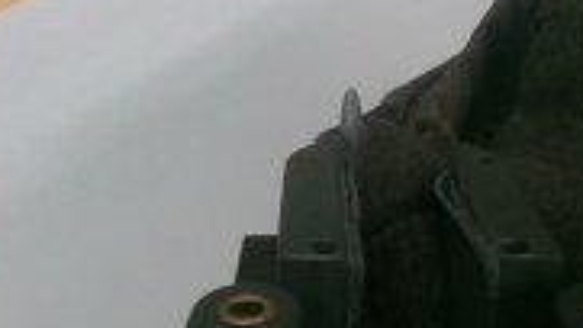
the surface at (246, 303) depth: 7.3 centimeters
the surface at (249, 200) camera distance: 27.4 centimeters
the surface at (288, 98) z distance from camera: 30.0 centimeters
